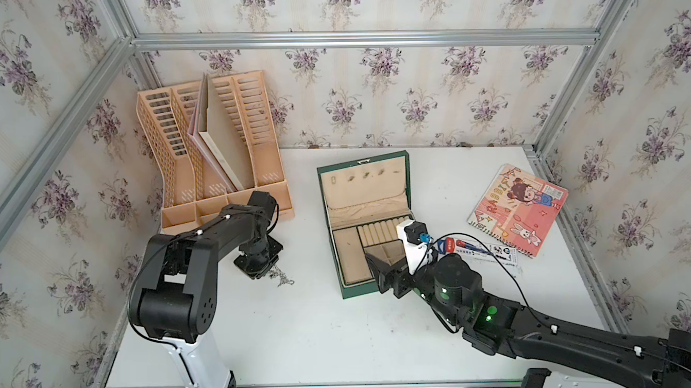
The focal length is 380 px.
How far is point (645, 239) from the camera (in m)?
0.872
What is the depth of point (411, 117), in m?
1.194
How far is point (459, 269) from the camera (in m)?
0.581
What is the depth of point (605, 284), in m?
0.987
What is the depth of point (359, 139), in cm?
125.2
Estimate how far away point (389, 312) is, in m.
0.888
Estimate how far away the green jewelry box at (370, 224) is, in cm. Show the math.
Opposite edges: (329, 232), (411, 217)
Physical size ≈ 21.9 cm
Size in pixels = √((411 − 329)² + (232 − 217)²) = 83 px
Depth = focal length × physical size ÷ size in pixels = 380 × 21.9 ÷ 83 = 100.3 cm
